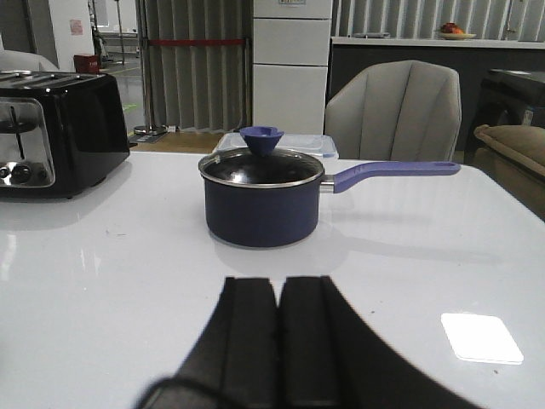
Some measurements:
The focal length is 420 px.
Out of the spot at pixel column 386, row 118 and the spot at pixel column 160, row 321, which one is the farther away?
The spot at pixel column 386, row 118.
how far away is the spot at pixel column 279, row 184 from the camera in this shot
50.9 centimetres.
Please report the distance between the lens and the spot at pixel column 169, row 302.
43.7 centimetres.
